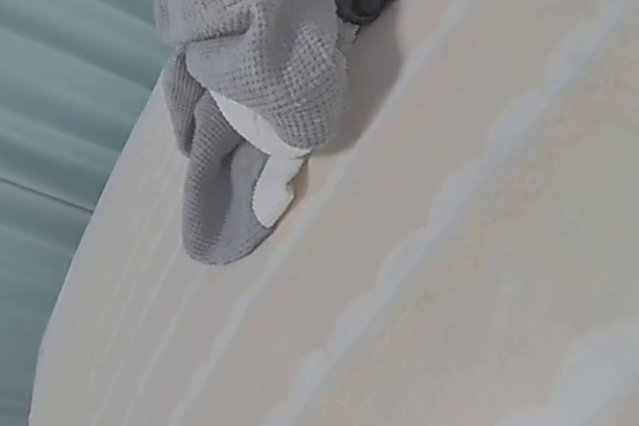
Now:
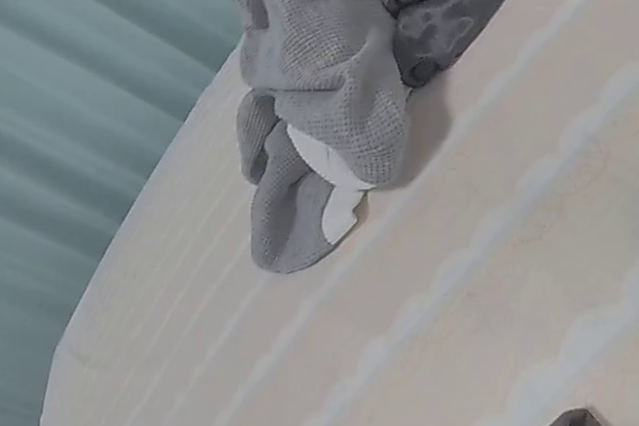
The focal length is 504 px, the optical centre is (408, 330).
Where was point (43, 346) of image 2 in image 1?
[32, 340]
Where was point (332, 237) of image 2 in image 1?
[266, 220]
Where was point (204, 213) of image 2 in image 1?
[159, 194]
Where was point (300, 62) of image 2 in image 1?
[203, 3]
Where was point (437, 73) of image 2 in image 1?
[387, 3]
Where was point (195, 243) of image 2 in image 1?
[150, 229]
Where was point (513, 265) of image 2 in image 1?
[482, 253]
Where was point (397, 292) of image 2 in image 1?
[336, 291]
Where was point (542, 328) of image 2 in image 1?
[525, 352]
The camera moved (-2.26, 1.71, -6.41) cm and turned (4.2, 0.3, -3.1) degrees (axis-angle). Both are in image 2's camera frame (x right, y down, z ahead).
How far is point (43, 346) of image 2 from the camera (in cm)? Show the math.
Same point in image 1: (32, 340)
Lens distortion: too large to triangulate
Depth ≈ 175.9 cm
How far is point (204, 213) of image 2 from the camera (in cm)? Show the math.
Same point in image 1: (159, 194)
Lens distortion: too large to triangulate
Depth ≈ 61.2 cm
